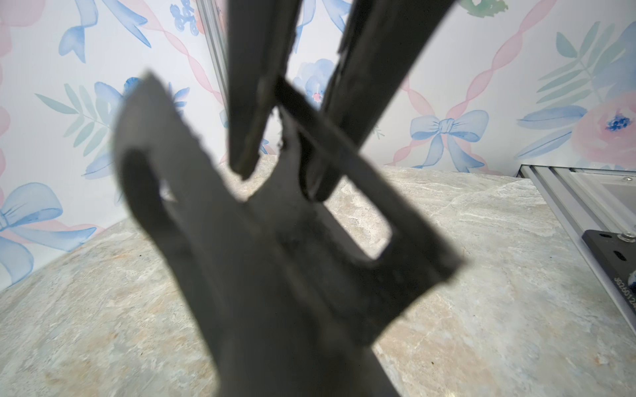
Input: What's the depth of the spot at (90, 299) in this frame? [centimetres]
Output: Looks like 28.8 cm.
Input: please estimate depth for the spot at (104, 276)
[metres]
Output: It's 0.317 m away.
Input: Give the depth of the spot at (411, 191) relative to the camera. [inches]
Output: Depth: 16.1 in.
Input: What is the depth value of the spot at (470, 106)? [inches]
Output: About 17.0 in from the camera.
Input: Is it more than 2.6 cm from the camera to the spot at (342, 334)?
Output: yes
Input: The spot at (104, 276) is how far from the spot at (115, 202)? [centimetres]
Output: roughly 19.4 cm
